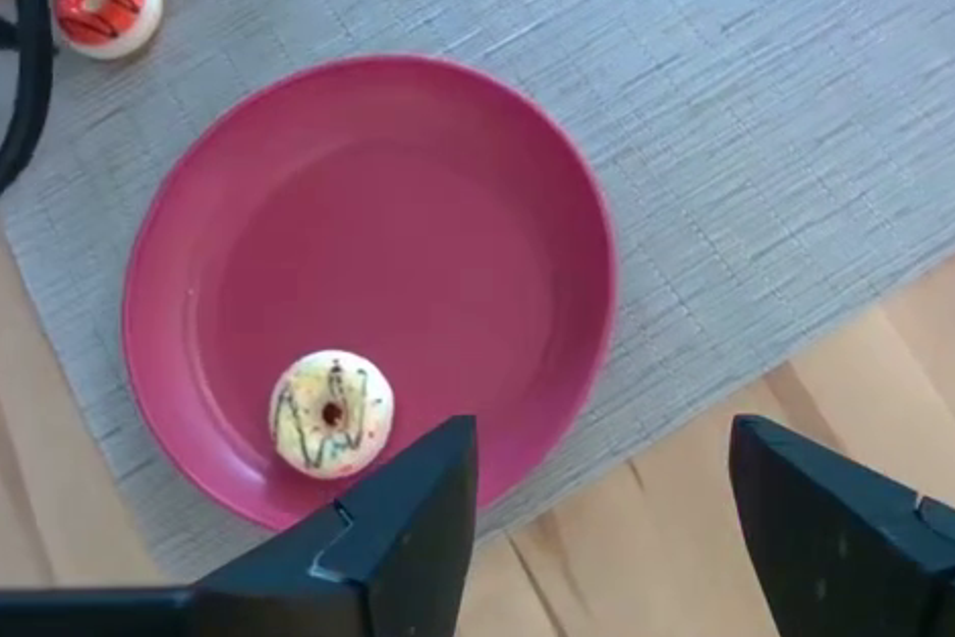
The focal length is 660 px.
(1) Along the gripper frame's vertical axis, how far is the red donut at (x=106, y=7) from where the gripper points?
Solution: up by 9.6 centimeters
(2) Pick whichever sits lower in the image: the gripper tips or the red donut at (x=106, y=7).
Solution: the gripper tips
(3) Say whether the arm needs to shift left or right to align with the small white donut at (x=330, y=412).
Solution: left
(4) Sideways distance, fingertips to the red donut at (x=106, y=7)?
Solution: left by 22.2 centimeters
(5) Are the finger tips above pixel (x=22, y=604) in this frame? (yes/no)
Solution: yes
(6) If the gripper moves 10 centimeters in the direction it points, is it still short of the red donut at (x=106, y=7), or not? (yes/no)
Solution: yes
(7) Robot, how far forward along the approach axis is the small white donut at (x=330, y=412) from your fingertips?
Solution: 13.5 centimeters
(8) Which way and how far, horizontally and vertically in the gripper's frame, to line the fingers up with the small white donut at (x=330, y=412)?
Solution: left by 9.7 centimeters, then down by 6.0 centimeters
